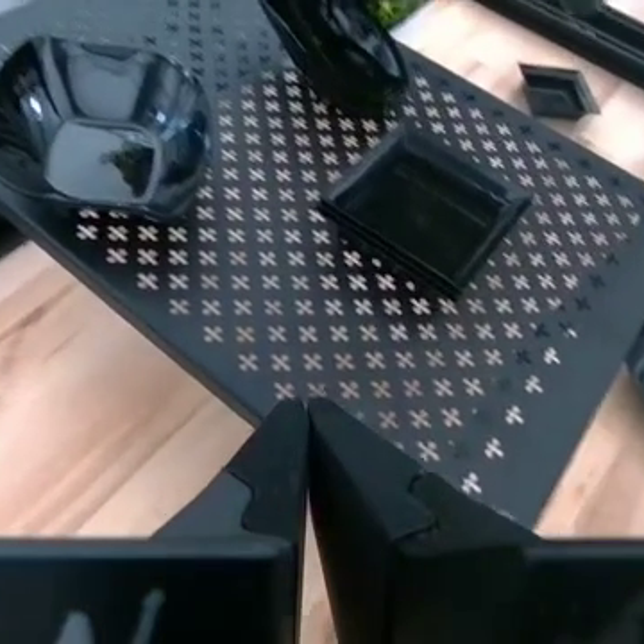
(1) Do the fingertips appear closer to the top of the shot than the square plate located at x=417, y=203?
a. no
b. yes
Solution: a
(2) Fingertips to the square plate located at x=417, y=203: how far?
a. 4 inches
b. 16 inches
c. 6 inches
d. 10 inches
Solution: c
